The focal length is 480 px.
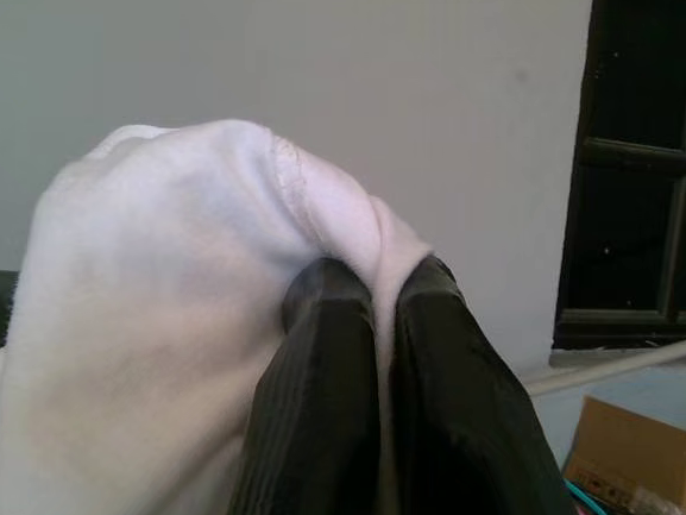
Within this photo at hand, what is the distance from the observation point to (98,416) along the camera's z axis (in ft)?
0.226

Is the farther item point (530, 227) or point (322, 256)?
point (530, 227)

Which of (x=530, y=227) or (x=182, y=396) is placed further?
(x=530, y=227)

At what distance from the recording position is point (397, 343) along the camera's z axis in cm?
7.4

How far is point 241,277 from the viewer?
8.7 centimetres

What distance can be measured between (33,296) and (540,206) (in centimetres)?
90.7

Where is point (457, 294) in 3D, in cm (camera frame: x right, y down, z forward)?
(1.8, 0.6, 7.5)

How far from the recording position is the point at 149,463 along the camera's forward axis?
66mm

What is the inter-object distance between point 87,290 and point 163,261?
0.013 m

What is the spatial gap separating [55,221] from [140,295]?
1.9cm

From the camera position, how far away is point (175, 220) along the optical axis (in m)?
0.084

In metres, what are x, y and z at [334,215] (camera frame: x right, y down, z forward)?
(-0.001, -0.007, 0.083)

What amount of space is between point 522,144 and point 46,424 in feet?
2.948

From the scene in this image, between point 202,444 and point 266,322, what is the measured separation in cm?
2.3

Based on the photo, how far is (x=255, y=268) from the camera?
87 mm

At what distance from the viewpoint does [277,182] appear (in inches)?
3.38

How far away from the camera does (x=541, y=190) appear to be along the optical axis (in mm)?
878

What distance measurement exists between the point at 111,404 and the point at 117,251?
0.98 inches

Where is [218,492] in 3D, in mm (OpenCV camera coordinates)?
(-18, 35, 71)

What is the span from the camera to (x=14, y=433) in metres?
0.067

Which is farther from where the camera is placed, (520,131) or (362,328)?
(520,131)
